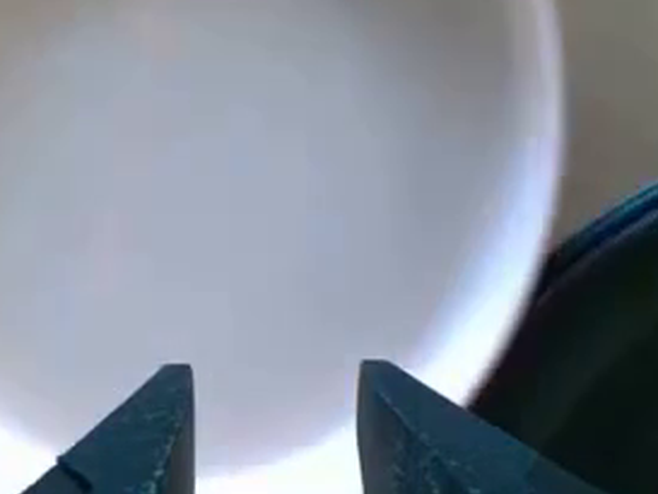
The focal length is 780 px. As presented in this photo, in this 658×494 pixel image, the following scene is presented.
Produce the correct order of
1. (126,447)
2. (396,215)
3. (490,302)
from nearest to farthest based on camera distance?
(126,447) → (490,302) → (396,215)

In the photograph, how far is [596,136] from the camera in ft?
0.67

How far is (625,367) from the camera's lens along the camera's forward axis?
0.610 ft

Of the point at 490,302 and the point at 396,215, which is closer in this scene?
the point at 490,302

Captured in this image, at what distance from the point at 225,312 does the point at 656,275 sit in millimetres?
104

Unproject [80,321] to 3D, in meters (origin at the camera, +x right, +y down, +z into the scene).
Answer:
(-0.070, 0.021, 0.213)

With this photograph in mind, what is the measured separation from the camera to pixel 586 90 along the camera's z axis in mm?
203

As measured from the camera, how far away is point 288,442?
19.5 cm

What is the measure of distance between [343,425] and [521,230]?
62 mm

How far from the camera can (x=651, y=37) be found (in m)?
0.20

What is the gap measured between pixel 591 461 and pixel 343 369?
0.198 feet

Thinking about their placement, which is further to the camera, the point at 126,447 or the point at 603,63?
the point at 603,63

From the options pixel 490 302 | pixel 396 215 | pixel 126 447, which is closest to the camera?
pixel 126 447

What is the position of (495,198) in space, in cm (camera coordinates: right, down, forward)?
(3.6, -1.1, 18.2)

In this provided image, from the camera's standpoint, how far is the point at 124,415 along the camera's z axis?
8.3 centimetres

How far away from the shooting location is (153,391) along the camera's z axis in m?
0.09

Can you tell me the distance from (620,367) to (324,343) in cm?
6.8

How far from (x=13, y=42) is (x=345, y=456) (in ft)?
0.47

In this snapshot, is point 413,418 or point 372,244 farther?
point 372,244

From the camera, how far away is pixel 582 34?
7.93 inches

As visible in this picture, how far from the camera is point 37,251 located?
0.21 meters

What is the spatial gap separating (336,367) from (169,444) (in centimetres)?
12.6

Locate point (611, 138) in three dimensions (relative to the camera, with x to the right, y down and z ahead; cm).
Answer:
(6.7, -2.6, 20.3)
